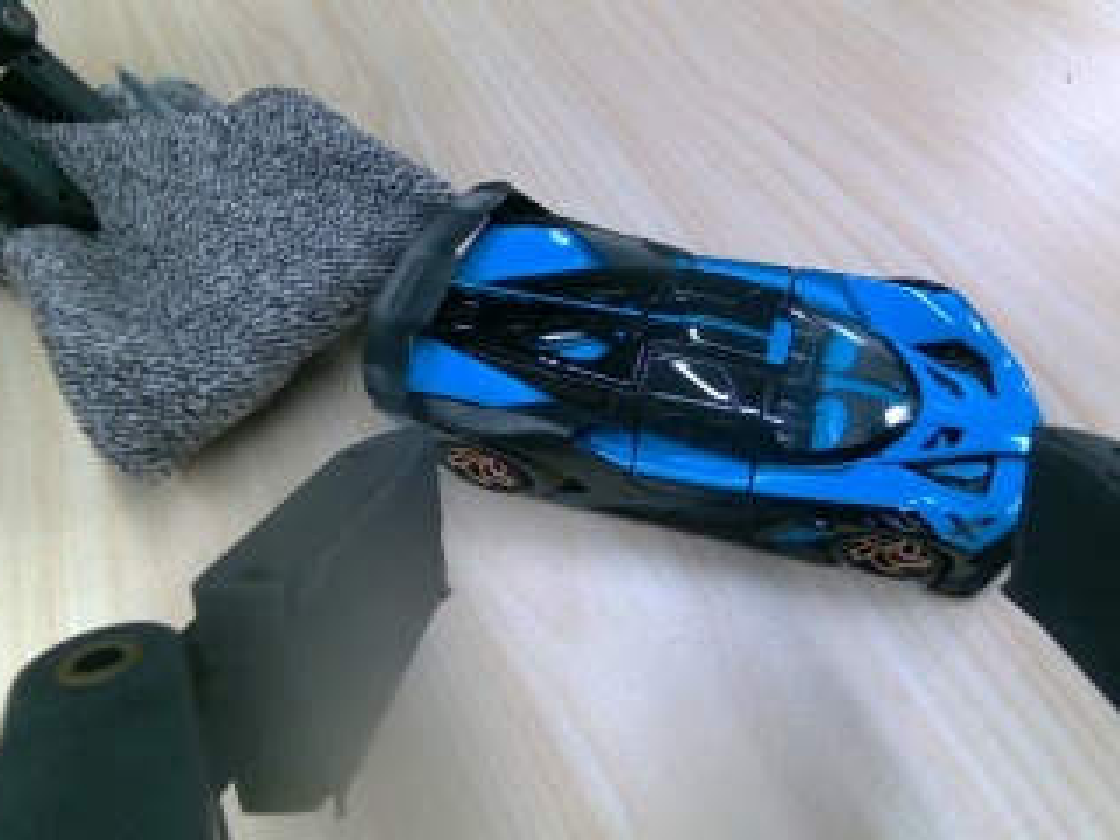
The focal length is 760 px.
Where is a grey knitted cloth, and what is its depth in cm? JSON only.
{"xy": [183, 264], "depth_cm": 19.1}
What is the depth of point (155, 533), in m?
0.178
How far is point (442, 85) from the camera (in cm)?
26.7
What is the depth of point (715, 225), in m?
0.225
